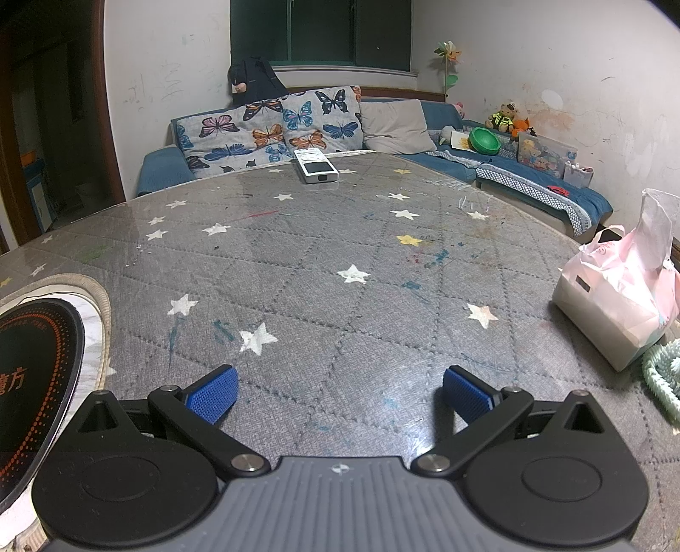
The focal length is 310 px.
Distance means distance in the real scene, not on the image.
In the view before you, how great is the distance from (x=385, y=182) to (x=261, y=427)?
36.1cm

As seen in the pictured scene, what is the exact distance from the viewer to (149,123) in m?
1.46

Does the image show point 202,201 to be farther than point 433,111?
No

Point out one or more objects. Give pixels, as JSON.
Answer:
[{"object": "mint coiled cord", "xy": [661, 374]}]

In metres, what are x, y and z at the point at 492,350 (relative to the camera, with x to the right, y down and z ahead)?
(0.089, 0.036, 0.166)

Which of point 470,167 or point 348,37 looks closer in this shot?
point 470,167

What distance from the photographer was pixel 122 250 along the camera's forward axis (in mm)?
267

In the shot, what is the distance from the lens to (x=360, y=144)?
198.7 centimetres

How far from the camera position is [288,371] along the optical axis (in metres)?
0.16

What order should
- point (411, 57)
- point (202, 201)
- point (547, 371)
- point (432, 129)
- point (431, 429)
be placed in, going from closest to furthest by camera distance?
1. point (431, 429)
2. point (547, 371)
3. point (202, 201)
4. point (432, 129)
5. point (411, 57)

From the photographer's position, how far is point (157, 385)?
14.4cm

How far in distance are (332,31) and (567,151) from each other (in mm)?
2440

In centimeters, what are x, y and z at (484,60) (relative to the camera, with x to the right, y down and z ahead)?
(138.1, -218.4, 217.7)

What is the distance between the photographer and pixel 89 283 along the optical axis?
0.729 ft

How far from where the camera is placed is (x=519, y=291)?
212 millimetres

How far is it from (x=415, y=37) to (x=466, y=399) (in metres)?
4.01

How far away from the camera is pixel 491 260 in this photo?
0.25 m

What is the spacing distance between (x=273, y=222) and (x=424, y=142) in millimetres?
2291
